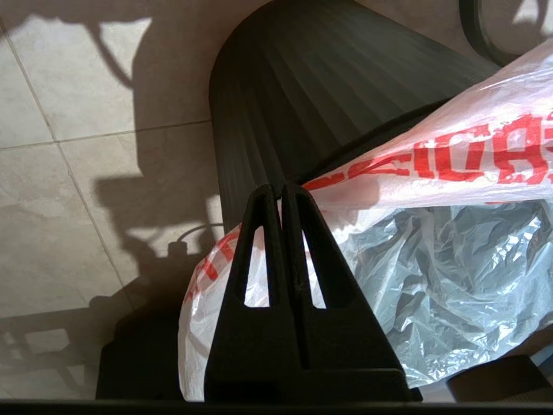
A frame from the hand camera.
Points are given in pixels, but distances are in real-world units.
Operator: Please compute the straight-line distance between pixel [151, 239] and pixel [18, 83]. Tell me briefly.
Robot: Straight-line distance, pixel [151, 239] to pixel [18, 83]: 0.250 m.
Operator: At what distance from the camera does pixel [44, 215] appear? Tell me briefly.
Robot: The distance from the camera to pixel [44, 215] is 0.439 m.
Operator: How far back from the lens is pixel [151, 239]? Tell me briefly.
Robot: The distance from the camera to pixel [151, 239] is 0.510 m.
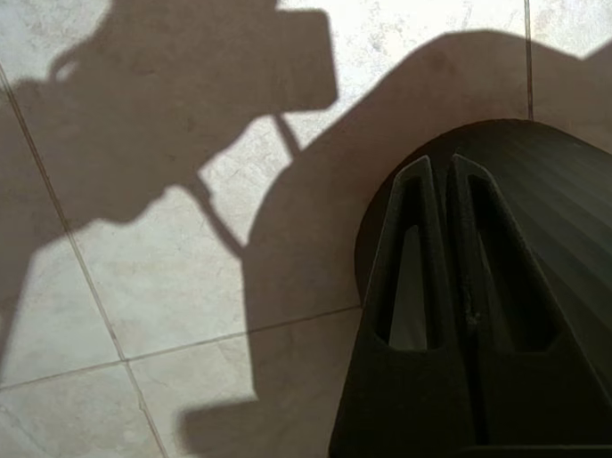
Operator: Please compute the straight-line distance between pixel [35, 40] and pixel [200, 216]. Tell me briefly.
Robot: Straight-line distance, pixel [35, 40] to pixel [200, 216]: 0.134 m.
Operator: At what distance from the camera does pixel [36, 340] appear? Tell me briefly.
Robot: The distance from the camera to pixel [36, 340] is 0.415 m.
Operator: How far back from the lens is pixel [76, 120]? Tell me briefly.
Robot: The distance from the camera to pixel [76, 120] is 0.352 m.
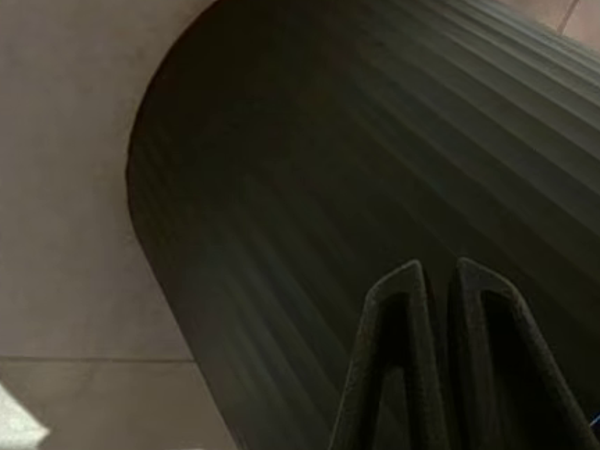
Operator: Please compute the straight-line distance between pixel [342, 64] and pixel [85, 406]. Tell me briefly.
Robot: Straight-line distance, pixel [342, 64] to pixel [85, 406]: 0.246 m.
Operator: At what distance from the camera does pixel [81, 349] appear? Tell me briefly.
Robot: The distance from the camera to pixel [81, 349] is 0.448 m.
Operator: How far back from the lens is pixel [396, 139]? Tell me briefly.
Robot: The distance from the camera to pixel [396, 139] is 0.277 m.
